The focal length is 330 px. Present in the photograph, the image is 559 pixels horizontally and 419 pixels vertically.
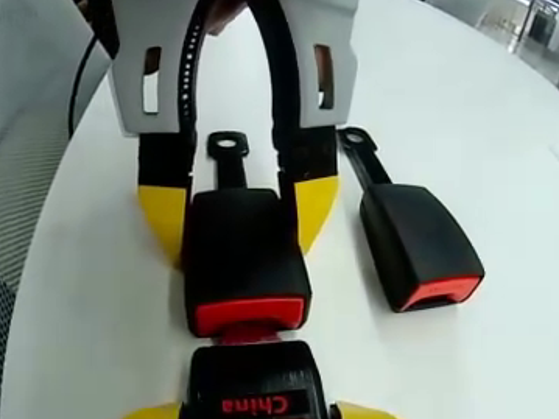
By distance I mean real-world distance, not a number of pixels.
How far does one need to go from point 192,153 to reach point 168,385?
0.328ft

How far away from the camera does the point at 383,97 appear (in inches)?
13.41

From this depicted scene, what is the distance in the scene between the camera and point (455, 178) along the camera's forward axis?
267mm

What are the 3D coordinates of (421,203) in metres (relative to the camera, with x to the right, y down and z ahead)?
(0.084, -0.006, 0.184)

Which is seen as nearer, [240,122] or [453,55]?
[240,122]

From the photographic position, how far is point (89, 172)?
0.21m

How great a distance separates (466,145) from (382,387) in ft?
0.92

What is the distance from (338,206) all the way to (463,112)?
273 mm

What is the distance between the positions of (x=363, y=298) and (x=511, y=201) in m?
0.22

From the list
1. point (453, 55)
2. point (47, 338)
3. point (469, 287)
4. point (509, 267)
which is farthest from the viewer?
point (453, 55)

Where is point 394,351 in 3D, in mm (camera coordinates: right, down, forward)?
(61, 69, 150)

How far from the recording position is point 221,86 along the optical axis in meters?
0.31

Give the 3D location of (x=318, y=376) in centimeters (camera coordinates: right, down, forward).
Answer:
(1.6, 6.4, 11.6)

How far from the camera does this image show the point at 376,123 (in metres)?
0.29

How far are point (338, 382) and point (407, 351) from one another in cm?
4.3

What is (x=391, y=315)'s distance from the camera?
165 mm

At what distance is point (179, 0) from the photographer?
0.312ft

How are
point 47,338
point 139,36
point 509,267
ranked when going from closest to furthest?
point 139,36
point 47,338
point 509,267

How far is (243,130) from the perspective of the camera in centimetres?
25.8

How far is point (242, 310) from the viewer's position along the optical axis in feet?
0.41

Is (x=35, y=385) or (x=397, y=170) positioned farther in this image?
(x=397, y=170)

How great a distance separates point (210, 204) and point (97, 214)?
0.08 metres

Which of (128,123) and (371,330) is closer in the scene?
(128,123)
